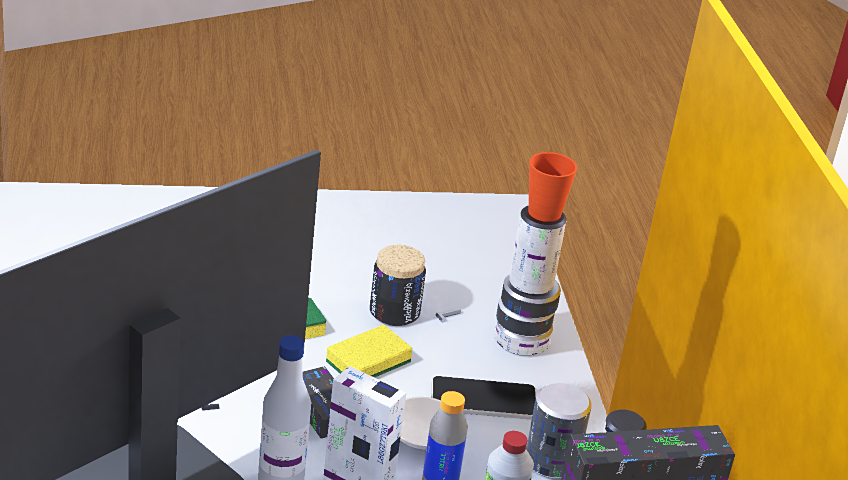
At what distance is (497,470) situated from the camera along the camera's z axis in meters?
1.930

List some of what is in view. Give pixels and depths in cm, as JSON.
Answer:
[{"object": "bottle", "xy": [285, 417], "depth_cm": 189.7}, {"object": "can", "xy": [536, 254], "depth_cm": 219.3}]

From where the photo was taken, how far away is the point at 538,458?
6.738 ft

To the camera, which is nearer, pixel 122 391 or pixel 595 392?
pixel 122 391

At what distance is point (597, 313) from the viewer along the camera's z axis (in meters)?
3.834

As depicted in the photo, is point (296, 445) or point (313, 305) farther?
point (313, 305)

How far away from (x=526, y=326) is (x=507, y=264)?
0.824ft

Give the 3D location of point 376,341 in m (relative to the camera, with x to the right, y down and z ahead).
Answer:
(-0.069, 0.147, 2.232)

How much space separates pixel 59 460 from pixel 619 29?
12.318 ft

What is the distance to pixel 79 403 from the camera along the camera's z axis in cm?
178.9

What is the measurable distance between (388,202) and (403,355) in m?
0.448

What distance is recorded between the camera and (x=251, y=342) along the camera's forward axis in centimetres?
197.0

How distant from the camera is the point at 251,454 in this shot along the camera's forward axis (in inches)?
80.30

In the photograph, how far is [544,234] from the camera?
2174mm

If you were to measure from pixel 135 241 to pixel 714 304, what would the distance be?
106.6cm

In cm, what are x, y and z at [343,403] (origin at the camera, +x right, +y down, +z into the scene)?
(-10.0, 20.3, 191.7)

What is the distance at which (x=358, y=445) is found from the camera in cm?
193.5

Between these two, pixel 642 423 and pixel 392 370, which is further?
pixel 392 370
